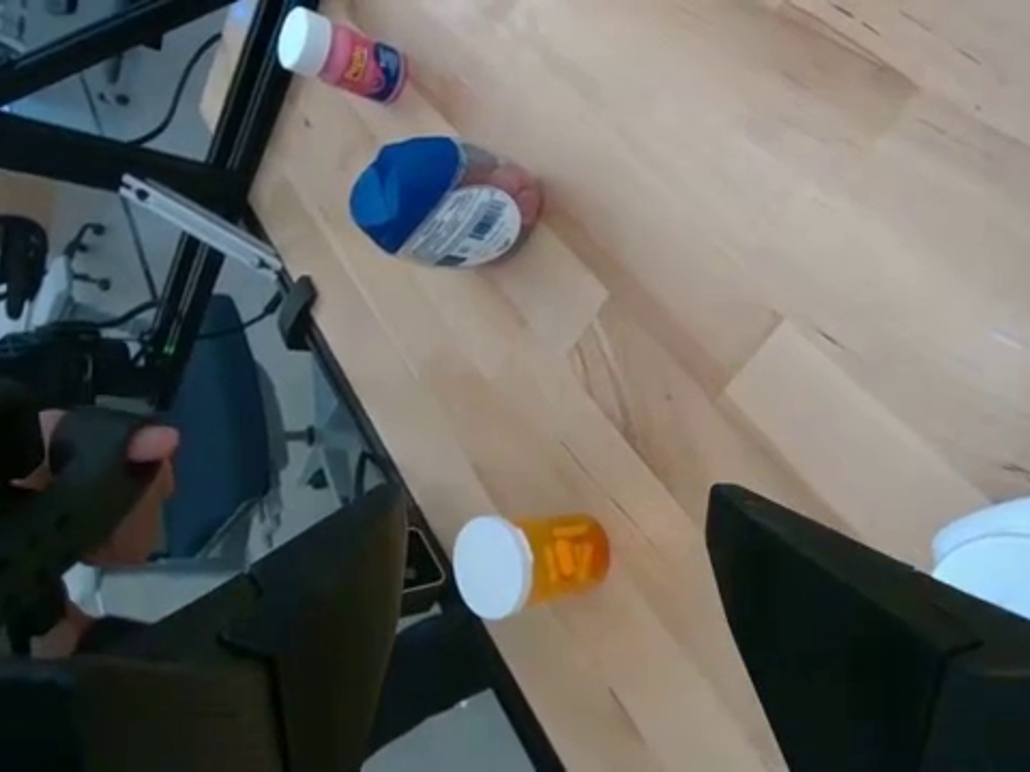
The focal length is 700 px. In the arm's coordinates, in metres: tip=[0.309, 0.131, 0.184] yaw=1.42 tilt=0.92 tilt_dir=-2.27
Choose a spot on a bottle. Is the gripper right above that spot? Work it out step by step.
Bottle: pixel (325, 52)
Going straight down, the gripper lands at: (954, 471)
Error right in the picture ≈ -0.319 m
Error up in the picture ≈ 0.258 m
Picture right, in the arm's axes = (cos(yaw), sin(yaw)) = (cos(1.42), sin(1.42)) = (0.150, 0.989)
Picture up, in the arm's axes = (-sin(yaw), cos(yaw)) = (-0.989, 0.150)
Move = error right · picture right + error up · picture up = -0.319 · (0.150, 0.989) + 0.258 · (-0.989, 0.150) = (-0.303, -0.277) m
New position = tip + move = (0.309, 0.131) + (-0.303, -0.277) = (0.006, -0.146) m
Length of the move = √((-0.303)² + (-0.277)²) = 0.411 m
Lined up (within 0.02 m)? 0.411 ≥ 0.02, so no
